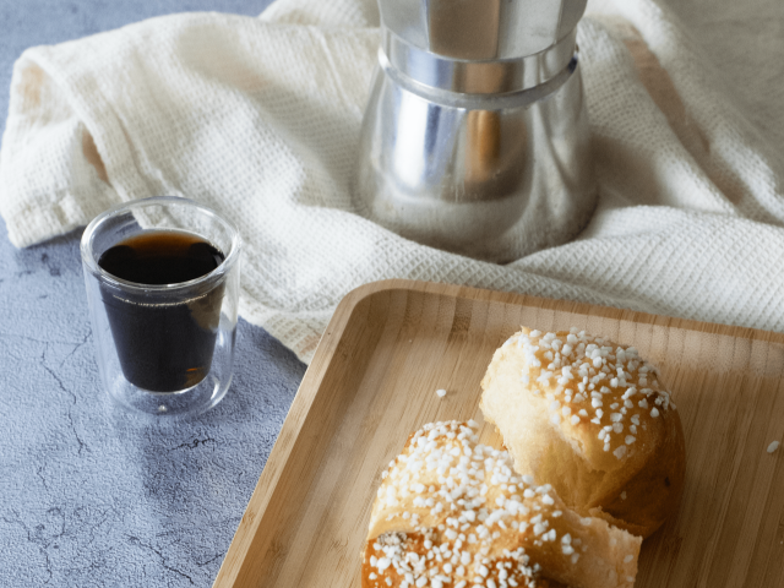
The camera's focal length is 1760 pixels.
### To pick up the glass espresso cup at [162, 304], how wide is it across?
Maybe 6.0 centimetres.

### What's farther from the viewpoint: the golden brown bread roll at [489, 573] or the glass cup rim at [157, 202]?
Probably the glass cup rim.

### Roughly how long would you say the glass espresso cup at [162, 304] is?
Roughly 8.7 centimetres at its longest.

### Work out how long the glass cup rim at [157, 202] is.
close to 6.2 centimetres

